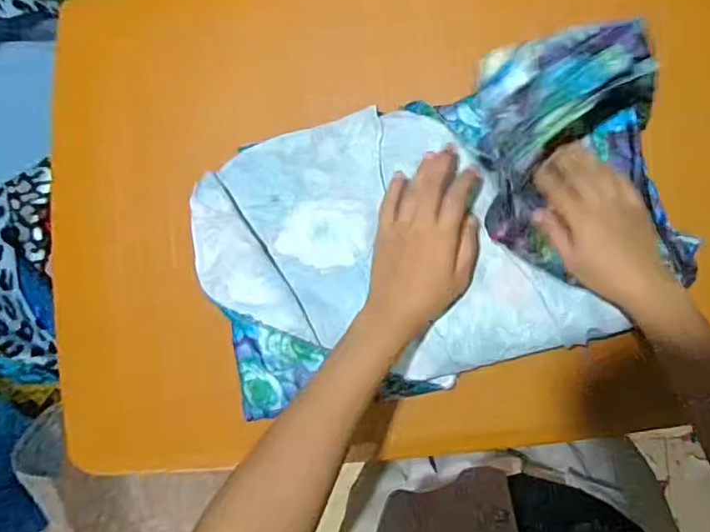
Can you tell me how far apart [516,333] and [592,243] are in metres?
0.105

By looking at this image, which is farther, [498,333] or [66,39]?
[66,39]

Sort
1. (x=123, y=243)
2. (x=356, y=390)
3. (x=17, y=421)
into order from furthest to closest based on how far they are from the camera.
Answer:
(x=17, y=421)
(x=123, y=243)
(x=356, y=390)

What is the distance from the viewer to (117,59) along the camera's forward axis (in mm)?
612

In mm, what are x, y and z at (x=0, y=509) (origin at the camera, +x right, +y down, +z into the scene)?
(-695, 491, 1356)

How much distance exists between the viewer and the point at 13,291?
29.28 inches

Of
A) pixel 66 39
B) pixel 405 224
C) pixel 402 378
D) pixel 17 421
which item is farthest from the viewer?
pixel 17 421

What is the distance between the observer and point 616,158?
464 millimetres

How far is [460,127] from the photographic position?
498 mm

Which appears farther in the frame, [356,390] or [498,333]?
[498,333]

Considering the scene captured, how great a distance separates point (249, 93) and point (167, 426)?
407mm

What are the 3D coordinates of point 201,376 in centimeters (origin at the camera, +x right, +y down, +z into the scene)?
(-18.1, 13.6, 76.9)

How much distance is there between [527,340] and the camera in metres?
0.477

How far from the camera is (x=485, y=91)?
42.3cm

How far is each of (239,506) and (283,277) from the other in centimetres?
18.9

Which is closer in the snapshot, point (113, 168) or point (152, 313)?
point (113, 168)

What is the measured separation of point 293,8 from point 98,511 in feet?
3.449

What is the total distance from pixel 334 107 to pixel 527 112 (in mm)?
350

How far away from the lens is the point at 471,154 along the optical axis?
492mm

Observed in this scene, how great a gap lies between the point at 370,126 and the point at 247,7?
0.803ft

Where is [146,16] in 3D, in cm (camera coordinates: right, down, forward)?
(-20.6, -25.9, 61.4)

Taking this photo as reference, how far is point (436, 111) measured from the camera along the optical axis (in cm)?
50.6

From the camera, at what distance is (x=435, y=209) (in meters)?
0.445
